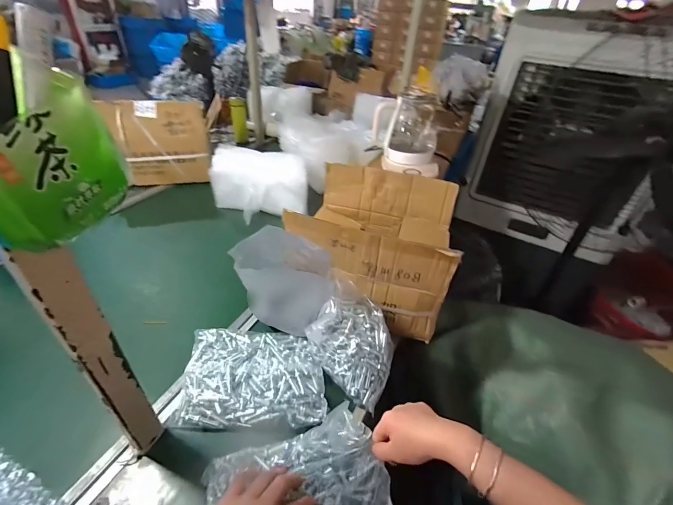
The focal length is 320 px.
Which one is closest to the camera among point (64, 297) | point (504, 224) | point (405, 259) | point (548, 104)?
point (64, 297)

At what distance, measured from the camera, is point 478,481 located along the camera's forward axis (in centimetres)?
36.0

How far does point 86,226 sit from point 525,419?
0.87 meters

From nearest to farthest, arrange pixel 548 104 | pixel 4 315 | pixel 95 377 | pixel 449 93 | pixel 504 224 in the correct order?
pixel 95 377, pixel 4 315, pixel 449 93, pixel 548 104, pixel 504 224

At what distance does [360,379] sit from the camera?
1.865 ft

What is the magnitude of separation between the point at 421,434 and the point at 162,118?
1170mm

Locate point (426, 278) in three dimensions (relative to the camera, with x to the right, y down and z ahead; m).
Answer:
(0.160, 0.047, 0.580)

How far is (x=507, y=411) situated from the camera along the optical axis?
0.76 meters

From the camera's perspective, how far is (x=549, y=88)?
4.178 ft

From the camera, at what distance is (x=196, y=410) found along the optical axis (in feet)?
1.72

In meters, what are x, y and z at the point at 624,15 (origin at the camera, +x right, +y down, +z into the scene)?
(1.071, -0.879, 1.207)

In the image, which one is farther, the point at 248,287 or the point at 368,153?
the point at 368,153

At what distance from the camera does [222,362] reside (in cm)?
58.1

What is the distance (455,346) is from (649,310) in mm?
1609

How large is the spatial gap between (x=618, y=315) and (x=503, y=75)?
1107mm

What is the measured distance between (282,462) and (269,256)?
328 mm

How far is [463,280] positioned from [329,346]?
3.364 ft

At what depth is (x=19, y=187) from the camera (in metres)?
0.19

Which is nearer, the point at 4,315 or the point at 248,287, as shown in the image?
the point at 248,287

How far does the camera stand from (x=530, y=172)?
143.6 cm

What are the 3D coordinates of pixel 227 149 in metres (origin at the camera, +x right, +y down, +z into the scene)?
(-0.375, -0.354, 1.113)

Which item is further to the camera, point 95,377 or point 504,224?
point 504,224

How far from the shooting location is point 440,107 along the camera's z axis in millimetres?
1082
